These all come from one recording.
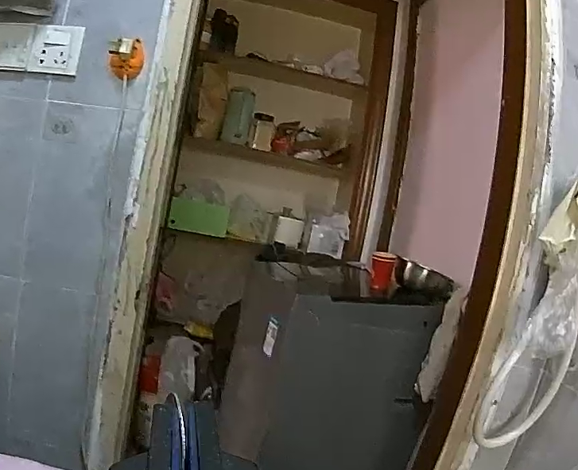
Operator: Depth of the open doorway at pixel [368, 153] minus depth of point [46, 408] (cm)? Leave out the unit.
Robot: 133.6
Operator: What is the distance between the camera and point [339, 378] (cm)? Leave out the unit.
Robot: 121.7
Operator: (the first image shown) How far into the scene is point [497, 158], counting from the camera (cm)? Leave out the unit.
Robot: 99.2
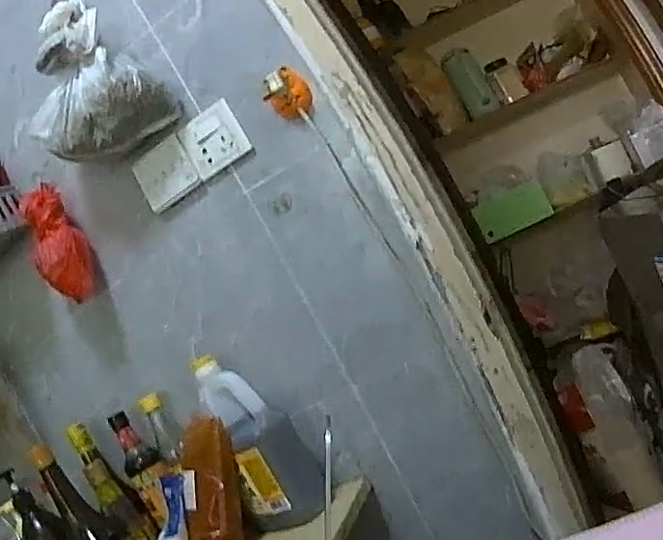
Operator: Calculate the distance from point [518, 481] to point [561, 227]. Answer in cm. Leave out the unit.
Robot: 131.0
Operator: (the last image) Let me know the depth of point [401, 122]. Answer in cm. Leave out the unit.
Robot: 81.4
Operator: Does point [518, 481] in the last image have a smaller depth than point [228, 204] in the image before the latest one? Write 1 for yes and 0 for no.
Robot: 1
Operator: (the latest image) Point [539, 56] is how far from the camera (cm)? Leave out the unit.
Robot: 187.0
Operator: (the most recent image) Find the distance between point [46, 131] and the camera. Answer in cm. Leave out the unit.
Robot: 74.8
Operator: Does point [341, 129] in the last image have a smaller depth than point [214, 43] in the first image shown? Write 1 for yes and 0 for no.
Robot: 1
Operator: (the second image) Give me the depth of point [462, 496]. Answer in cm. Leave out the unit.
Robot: 75.2
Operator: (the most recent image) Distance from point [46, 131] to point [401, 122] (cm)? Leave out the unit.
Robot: 48.7
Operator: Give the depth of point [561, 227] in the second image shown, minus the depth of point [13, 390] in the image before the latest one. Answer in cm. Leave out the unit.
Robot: 115.3
